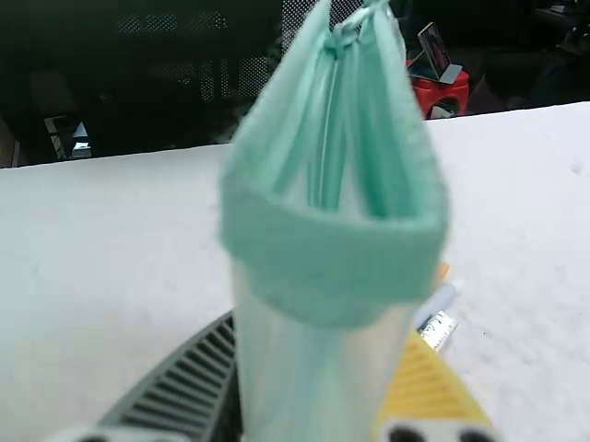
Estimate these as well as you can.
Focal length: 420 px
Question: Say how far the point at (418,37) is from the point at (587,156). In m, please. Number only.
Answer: 1.24

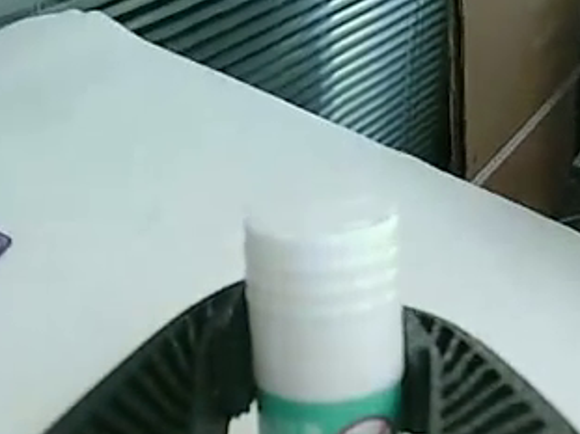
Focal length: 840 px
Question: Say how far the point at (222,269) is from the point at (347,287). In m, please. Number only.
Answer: 0.39

